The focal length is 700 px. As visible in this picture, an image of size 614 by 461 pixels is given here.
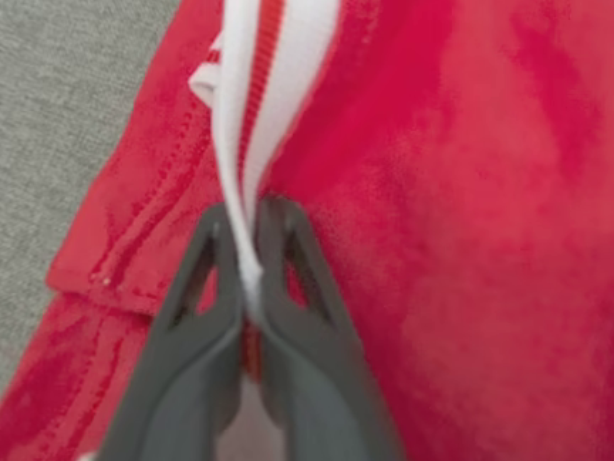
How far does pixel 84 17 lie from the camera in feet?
0.539

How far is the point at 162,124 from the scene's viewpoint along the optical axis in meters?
0.138

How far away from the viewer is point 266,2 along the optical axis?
95 mm

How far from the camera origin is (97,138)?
157 millimetres

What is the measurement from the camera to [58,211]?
154 mm

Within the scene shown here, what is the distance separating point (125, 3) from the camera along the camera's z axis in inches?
6.45

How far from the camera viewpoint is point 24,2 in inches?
6.60

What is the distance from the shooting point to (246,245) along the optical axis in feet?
0.303

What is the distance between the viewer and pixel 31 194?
15.6 cm
